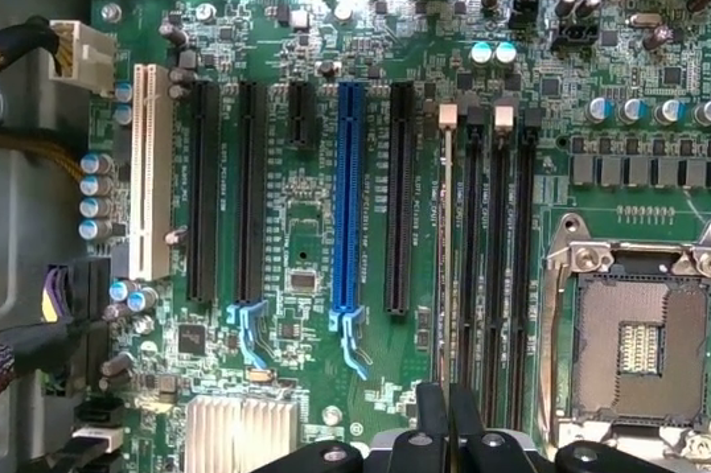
Prompt: the bare CPU socket at (640,345), width
Response: Edge to edge, the bare CPU socket at (640,345) spans 1.9 inches.

Prompt: the depth at the bare CPU socket at (640,345)?
Response: Measured from the camera, the bare CPU socket at (640,345) is 8.0 inches away.

